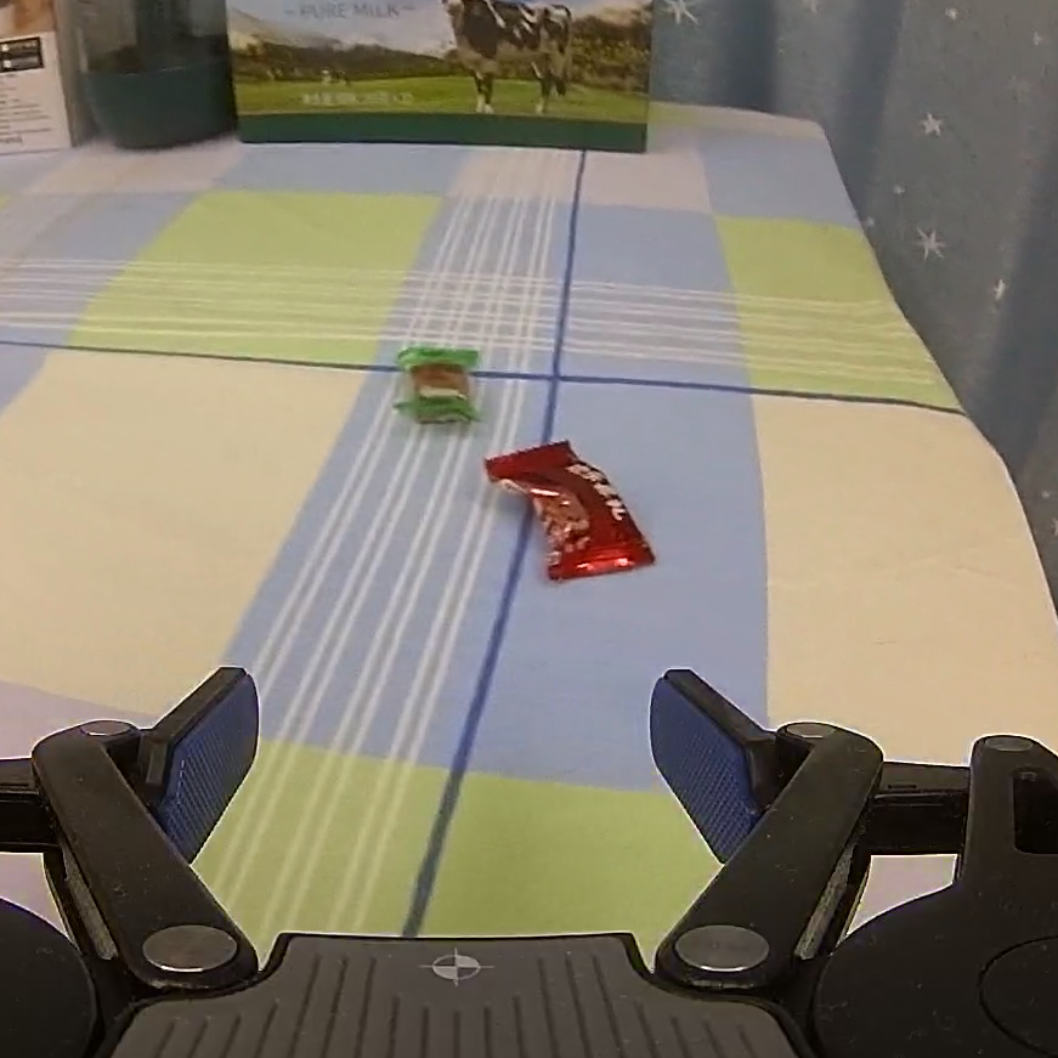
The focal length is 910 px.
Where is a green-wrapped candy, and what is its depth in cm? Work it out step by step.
Pixel: (440, 385)
Edge pixels: (399, 384), (473, 387)
Apparent size = sqrt((473 - 399)^2 + (387 - 384)^2) = 74 px
Physical size ≈ 2.6 cm
Depth = focal length * physical size / apparent size = 910 * 2.6 / 74 = 32.0 cm
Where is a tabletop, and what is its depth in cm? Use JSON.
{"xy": [215, 480], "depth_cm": 30.3}
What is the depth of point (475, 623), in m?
0.250
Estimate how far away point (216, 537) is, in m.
0.281
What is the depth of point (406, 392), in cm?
33.6
